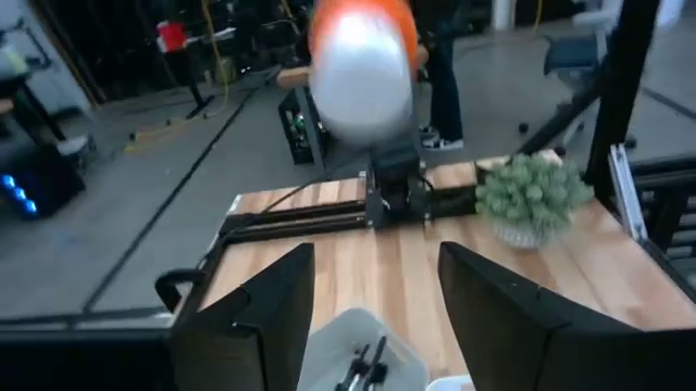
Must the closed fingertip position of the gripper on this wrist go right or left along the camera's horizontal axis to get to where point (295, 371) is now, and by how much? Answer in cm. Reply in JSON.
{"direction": "left", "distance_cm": 2.3}

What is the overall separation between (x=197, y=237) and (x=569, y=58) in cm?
256.6

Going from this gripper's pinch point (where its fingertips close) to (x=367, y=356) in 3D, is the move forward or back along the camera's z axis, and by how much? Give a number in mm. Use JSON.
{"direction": "forward", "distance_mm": 359}

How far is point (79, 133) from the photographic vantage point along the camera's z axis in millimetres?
4621

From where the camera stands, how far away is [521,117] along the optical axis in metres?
2.717

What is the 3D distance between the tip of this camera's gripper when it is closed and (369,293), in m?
0.481

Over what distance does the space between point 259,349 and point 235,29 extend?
508.9cm

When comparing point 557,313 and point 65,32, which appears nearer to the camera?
point 557,313

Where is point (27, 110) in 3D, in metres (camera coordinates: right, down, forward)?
(-3.498, -0.967, 3.779)

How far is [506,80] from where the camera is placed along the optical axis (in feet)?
11.126

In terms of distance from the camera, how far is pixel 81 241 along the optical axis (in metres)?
2.623

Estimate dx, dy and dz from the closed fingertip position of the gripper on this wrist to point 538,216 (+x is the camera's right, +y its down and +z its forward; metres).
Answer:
(0.259, 0.006, 0.391)

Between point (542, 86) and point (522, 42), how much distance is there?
4.823 ft

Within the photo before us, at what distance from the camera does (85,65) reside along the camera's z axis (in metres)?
4.871

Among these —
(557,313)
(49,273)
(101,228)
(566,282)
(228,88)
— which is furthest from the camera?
(228,88)

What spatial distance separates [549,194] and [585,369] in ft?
1.682

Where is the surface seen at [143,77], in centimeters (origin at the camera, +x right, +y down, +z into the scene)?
(-298.7, -175.5, 503.1)

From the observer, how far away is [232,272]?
67.8 centimetres

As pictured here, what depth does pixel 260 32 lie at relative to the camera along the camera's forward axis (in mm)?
4447

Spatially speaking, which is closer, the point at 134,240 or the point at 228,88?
the point at 134,240

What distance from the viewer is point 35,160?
301.3 centimetres

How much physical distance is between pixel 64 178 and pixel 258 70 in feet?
8.542

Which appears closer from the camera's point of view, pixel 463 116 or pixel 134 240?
pixel 134 240

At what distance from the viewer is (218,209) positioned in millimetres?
2595

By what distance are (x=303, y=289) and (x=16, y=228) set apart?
13.427 feet

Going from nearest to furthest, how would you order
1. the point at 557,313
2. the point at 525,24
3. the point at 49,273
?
the point at 557,313
the point at 49,273
the point at 525,24

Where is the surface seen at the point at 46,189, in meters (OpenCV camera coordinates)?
(-2.691, -0.086, 3.081)
